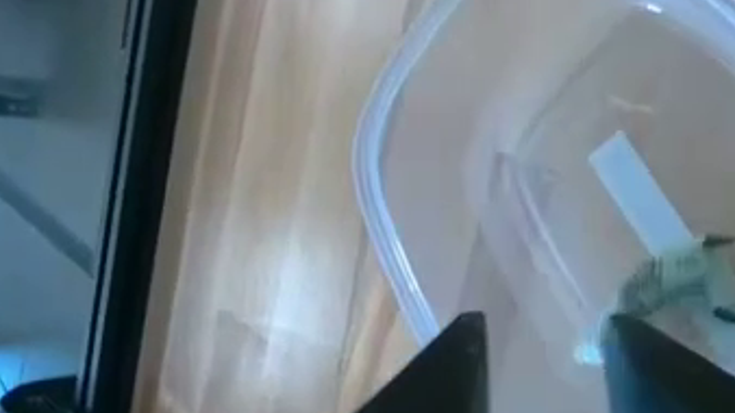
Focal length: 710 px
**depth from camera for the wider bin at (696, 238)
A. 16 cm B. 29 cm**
A. 16 cm

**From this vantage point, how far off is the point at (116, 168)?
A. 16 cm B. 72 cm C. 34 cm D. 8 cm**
C. 34 cm

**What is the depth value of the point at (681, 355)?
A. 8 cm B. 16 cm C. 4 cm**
A. 8 cm

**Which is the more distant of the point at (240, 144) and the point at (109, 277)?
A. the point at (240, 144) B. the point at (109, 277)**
B. the point at (109, 277)

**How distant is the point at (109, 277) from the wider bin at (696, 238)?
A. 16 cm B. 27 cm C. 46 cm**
B. 27 cm

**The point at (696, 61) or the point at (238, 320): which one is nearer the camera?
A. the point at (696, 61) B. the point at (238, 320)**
A. the point at (696, 61)

